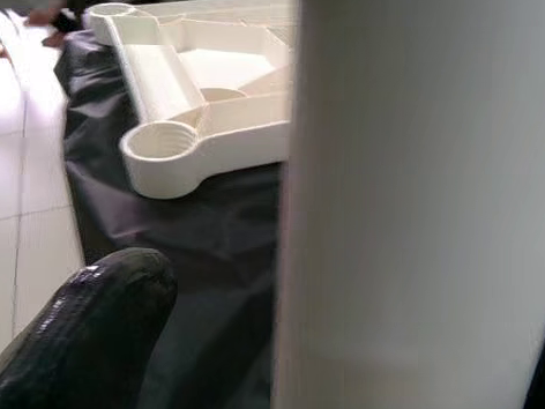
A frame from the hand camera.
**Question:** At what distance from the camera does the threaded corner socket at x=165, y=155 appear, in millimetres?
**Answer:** 300mm

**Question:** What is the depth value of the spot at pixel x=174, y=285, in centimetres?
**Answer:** 9.5cm

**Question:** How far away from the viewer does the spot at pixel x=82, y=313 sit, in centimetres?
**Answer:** 6.8cm

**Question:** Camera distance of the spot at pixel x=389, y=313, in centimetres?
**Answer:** 6.0cm

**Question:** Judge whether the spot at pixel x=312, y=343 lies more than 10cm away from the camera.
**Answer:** no

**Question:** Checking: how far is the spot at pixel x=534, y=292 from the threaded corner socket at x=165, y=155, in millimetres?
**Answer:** 265mm

